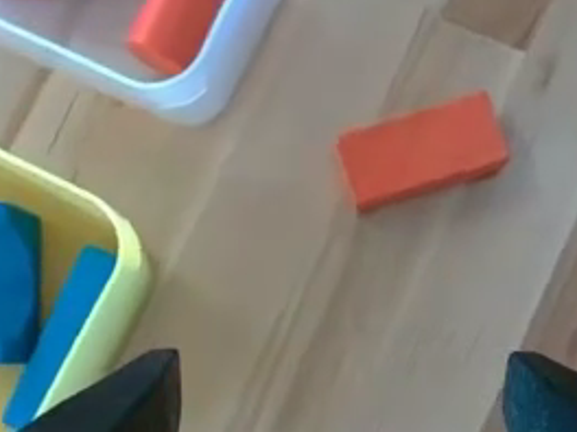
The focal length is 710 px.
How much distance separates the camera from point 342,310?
271 millimetres

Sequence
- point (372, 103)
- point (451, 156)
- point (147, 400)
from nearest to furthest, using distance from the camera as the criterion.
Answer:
point (147, 400)
point (451, 156)
point (372, 103)

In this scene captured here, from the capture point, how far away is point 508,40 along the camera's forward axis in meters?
0.287

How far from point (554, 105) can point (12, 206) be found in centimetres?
21.4

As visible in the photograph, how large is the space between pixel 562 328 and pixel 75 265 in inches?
7.31

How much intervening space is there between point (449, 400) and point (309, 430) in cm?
5.4

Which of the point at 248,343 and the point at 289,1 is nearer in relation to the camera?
the point at 248,343

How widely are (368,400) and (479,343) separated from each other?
47 millimetres

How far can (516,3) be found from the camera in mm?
290

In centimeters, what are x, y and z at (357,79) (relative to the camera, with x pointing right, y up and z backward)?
(2.8, 5.5, -29.1)

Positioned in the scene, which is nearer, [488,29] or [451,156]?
[451,156]

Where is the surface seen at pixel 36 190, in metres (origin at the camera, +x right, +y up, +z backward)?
(-0.104, 0.010, -0.293)

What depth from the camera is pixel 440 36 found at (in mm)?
291

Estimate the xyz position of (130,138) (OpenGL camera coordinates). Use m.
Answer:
(-0.066, 0.032, -0.296)

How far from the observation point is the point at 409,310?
0.269m

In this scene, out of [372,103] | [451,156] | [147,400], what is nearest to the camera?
[147,400]

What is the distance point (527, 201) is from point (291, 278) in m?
0.096

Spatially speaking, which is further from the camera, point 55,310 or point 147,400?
point 55,310

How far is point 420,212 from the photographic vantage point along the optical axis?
27.7 cm

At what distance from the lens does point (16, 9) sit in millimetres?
312

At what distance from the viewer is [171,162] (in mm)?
292

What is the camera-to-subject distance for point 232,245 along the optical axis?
0.282 m

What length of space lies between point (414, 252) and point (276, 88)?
8.7 centimetres
